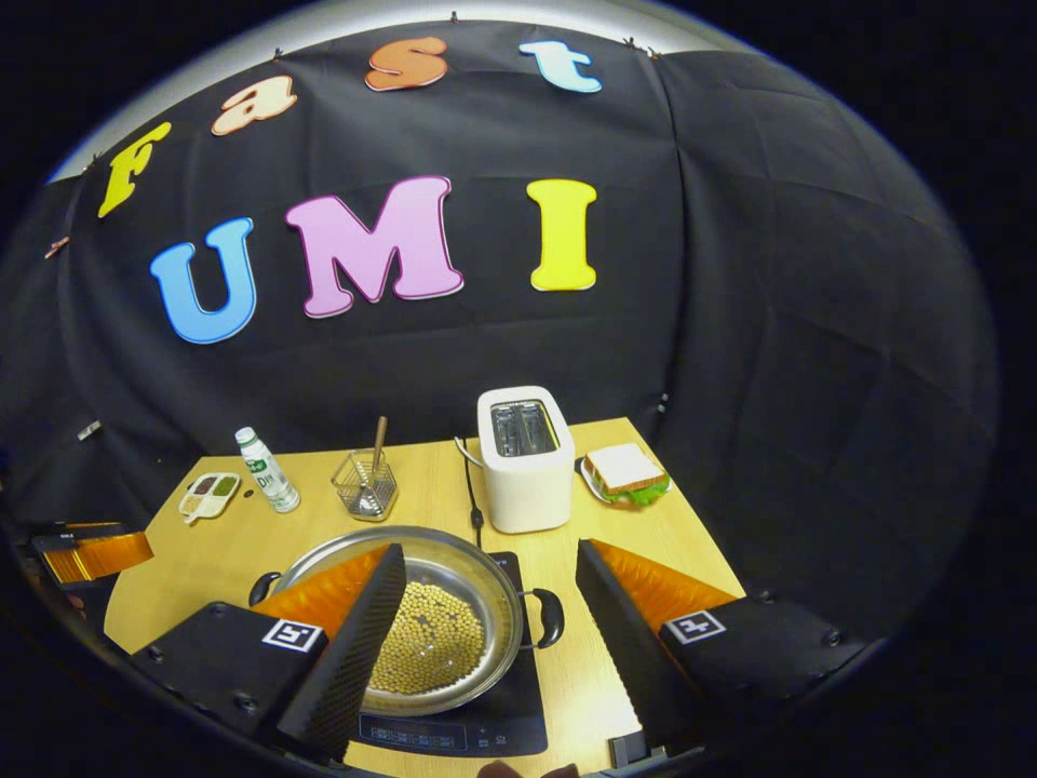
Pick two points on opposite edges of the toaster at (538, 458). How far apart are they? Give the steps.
Actual size ≈ 12.8 cm
Edge pixels: (479, 462), (574, 456)
Size in pixels = √((574 − 479)² + (462 − 456)²) = 95 px
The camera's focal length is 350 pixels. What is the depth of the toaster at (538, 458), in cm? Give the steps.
Depth = focal length × actual size ÷ size in pixels = 350 × 12.8 ÷ 95 = 47.2 cm
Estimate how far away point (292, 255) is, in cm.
67.1
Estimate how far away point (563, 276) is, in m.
0.79
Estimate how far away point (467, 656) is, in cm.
27.6
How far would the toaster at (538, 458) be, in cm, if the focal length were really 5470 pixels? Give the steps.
Depth = focal length × actual size ÷ size in pixels = 5470 × 12.8 ÷ 95 = 737.0 cm
